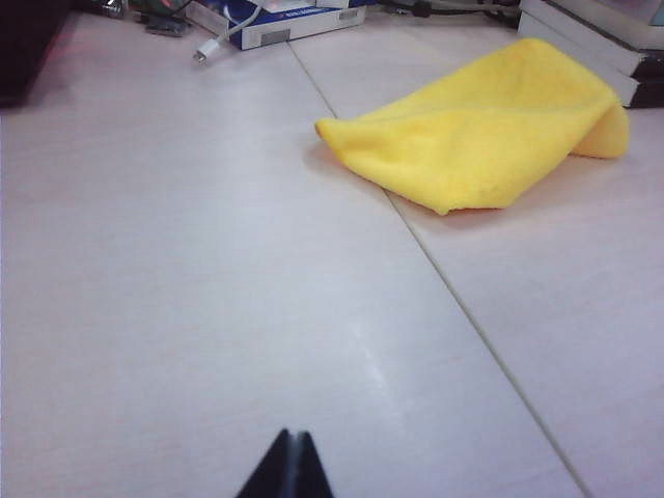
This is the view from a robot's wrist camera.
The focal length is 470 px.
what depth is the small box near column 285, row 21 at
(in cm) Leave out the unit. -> 49.4
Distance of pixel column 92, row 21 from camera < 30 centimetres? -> no
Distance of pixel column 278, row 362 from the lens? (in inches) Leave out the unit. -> 8.8
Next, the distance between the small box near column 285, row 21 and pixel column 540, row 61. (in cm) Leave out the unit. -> 26.0
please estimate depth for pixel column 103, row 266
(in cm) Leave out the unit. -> 25.1
